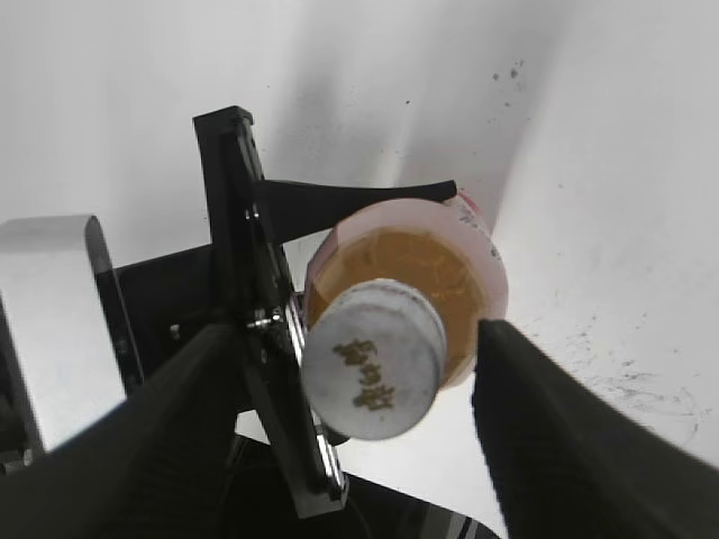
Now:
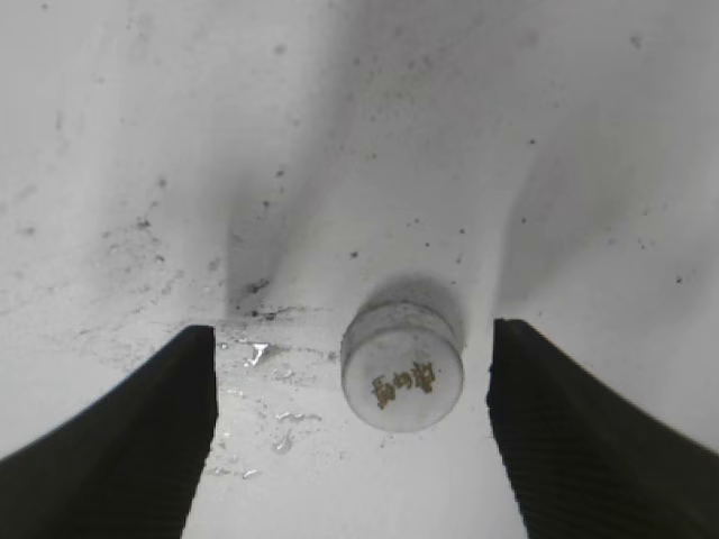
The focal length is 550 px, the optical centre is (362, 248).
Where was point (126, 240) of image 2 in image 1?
[575, 348]
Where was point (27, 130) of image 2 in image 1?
[544, 305]
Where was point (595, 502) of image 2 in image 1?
on the gripper
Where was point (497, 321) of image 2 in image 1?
on the gripper
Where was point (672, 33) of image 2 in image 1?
out of view
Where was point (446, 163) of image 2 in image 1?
out of view
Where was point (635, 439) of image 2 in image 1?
on the gripper
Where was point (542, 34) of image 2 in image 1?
out of view
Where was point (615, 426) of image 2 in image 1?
on the gripper
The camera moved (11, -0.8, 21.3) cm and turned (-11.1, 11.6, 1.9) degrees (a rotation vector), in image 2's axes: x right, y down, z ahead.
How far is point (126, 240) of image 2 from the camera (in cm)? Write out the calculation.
Match in image 1: (575, 348)
Lens distortion: small
With the camera's turn undone = (575, 348) rotated by (11.1, -11.6, -1.9) degrees = (454, 233)
Parallax in x = 454 - 126 = 328 px
Pixels from centre = 454 - 362 = 92 px
Depth = (focal length * move right - pixels from centre * move ahead) / parallax = (550 * 11 - 92 * 21.3) / 328 = (6050 - 1959.6) / 328 = 4090.4 / 328 = 12.5 cm
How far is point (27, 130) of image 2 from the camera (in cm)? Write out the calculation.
Match in image 1: (544, 305)
Lens distortion: small
With the camera's turn undone = (544, 305) rotated by (11.1, -11.6, -1.9) degrees = (426, 194)
Parallax in x = 426 - 27 = 399 px
Pixels from centre = 426 - 362 = 64 px
Depth = (focal length * move right - pixels from centre * move ahead) / parallax = (550 * 11 - 64 * 21.3) / 399 = (6050 - 1363.2) / 399 = 4686.8 / 399 = 11.7 cm
